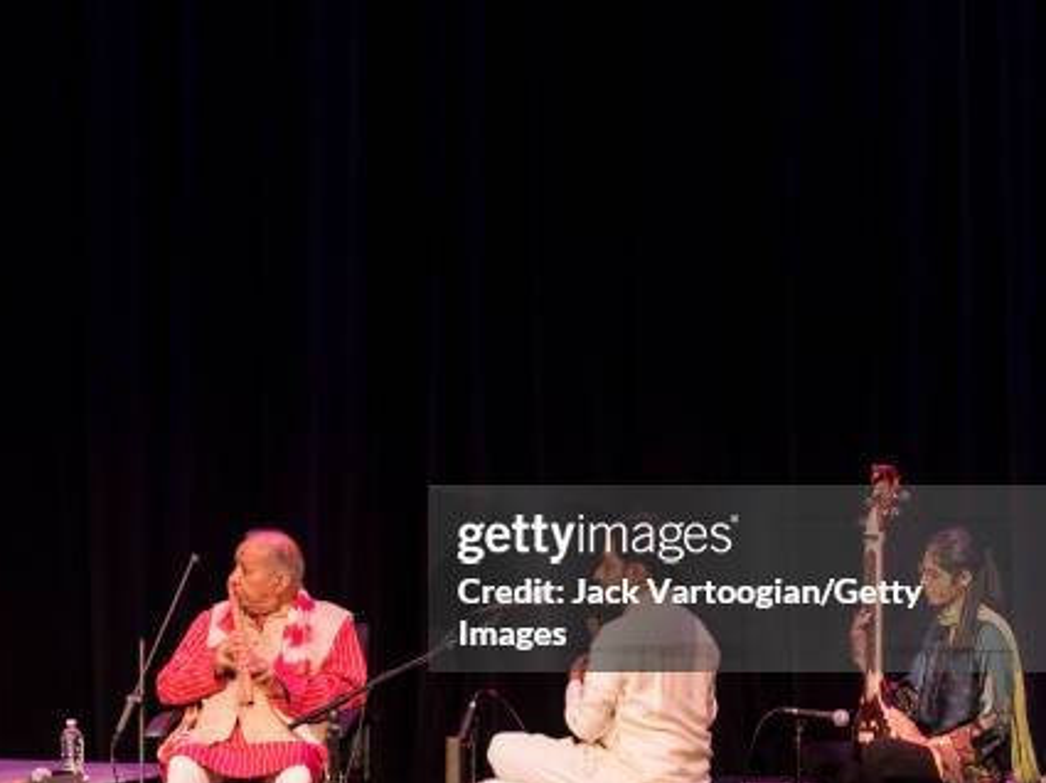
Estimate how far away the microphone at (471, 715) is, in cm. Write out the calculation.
Opposite edges: (483, 688), (464, 741)
True span across the view ≈ 15.4 cm
Apparent span = √((483 − 464)² + (741 − 688)²) = 56 px
Focal length ≈ 4750 px
Depth = focal length × true span ÷ apparent span = 4750 × 15.4 ÷ 56 = 1306.2 cm
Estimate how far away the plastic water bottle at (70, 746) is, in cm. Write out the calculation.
Opposite edges: (71, 717), (72, 774)
True span across the view ≈ 17.2 cm
Apparent span = √((72 − 71)² + (774 − 717)²) = 57 px
Depth = focal length × true span ÷ apparent span = 4750 × 17.2 ÷ 57 = 1433.3 cm
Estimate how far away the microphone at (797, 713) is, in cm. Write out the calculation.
Opposite edges: (774, 712), (850, 715)
True span across the view ≈ 21.2 cm
Apparent span = √((850 − 774)² + (715 − 712)²) = 76 px
Depth = focal length × true span ÷ apparent span = 4750 × 21.2 ÷ 76 = 1325.0 cm
